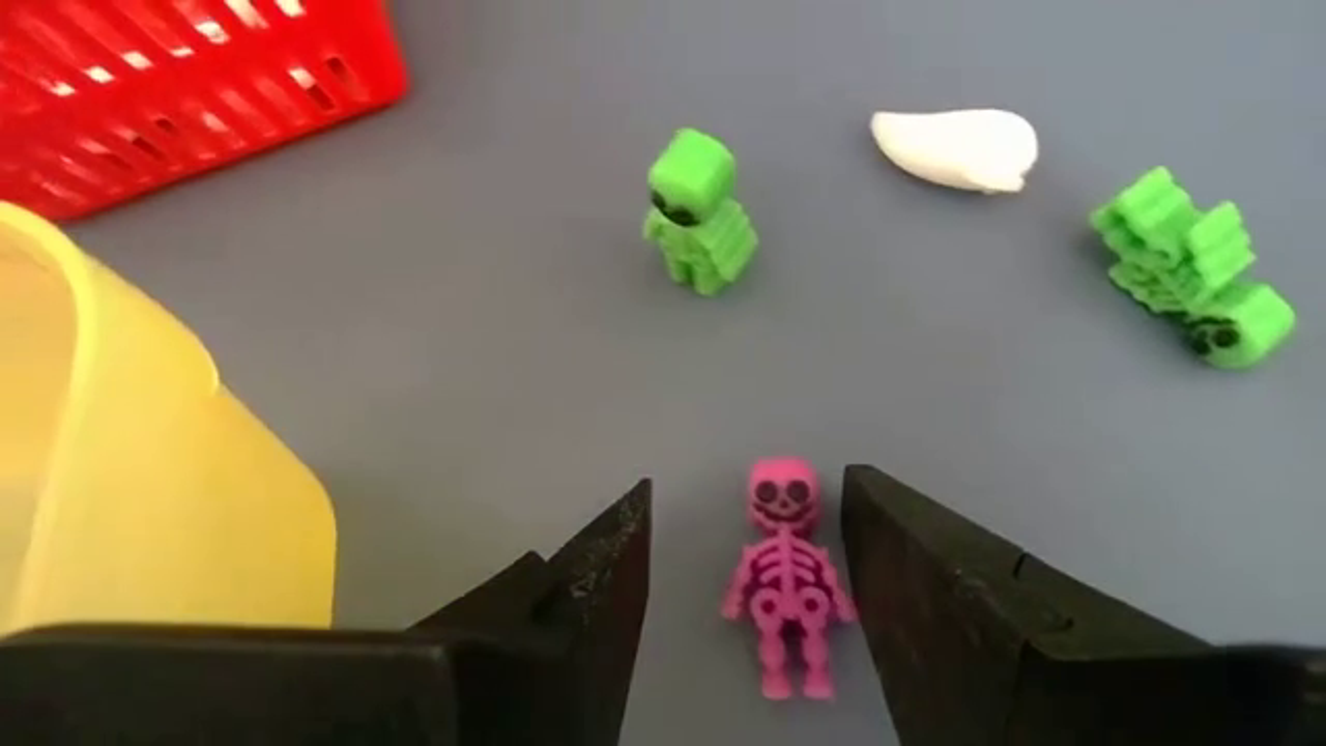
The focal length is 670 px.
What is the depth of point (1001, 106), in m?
0.136
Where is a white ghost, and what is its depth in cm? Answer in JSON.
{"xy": [952, 150], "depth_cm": 12.3}
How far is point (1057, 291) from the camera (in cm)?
12.2
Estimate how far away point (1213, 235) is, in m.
0.106
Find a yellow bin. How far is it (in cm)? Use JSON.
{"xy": [125, 477], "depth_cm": 6.6}
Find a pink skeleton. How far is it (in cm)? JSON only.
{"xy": [786, 577], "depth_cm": 9.8}
